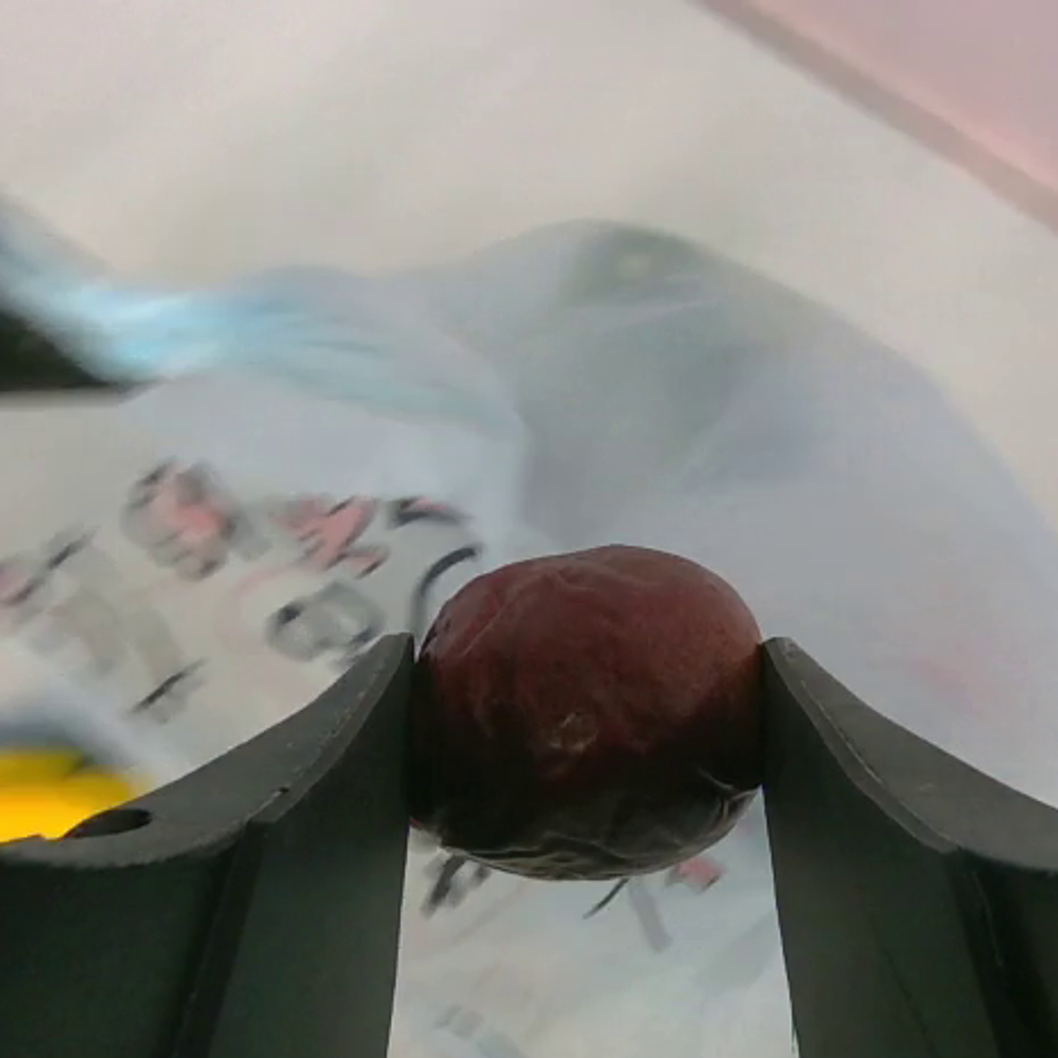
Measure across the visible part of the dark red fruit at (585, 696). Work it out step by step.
Actual size ≈ 5.3 cm
Opposite edges: (585, 551), (585, 877)
Size in the image = 877 − 551 = 326 px
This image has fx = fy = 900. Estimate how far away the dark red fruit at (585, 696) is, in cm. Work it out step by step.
Depth = focal length × actual size ÷ size in the image = 900 × 5.3 ÷ 326 = 14.6 cm
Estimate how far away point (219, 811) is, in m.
0.079
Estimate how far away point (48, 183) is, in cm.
47.3
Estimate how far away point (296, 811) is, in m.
0.081
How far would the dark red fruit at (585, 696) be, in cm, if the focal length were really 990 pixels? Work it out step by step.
Depth = focal length × actual size ÷ size in the image = 990 × 5.3 ÷ 326 = 16.1 cm
